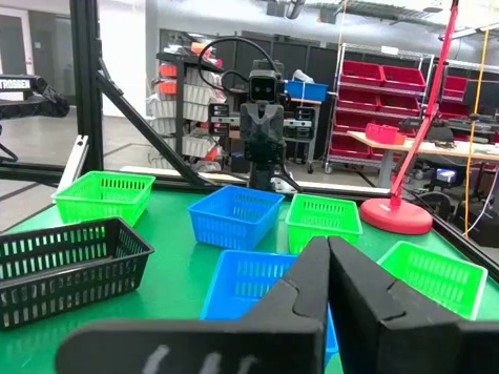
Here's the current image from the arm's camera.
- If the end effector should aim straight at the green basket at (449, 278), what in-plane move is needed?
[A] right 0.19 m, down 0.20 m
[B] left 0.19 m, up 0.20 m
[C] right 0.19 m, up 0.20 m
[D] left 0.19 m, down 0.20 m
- [A] right 0.19 m, down 0.20 m
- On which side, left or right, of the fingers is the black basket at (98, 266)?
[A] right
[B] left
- [B] left
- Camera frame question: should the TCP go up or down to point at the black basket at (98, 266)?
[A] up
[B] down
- [B] down
